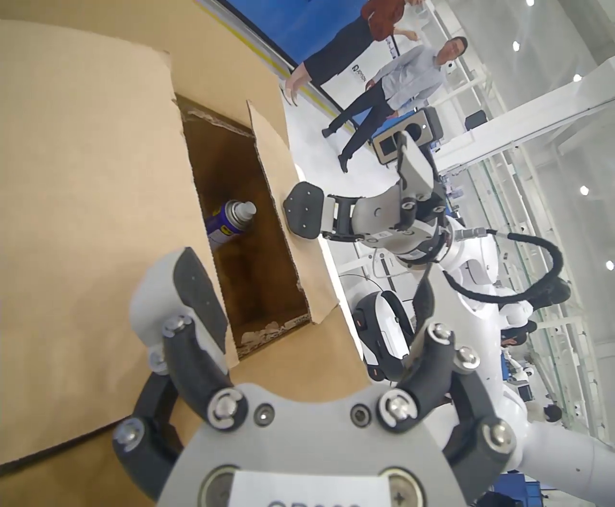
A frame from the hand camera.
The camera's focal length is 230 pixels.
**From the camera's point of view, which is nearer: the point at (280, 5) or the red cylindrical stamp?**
This image doesn't seem to have a red cylindrical stamp in it.

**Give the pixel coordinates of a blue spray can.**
(229, 220)

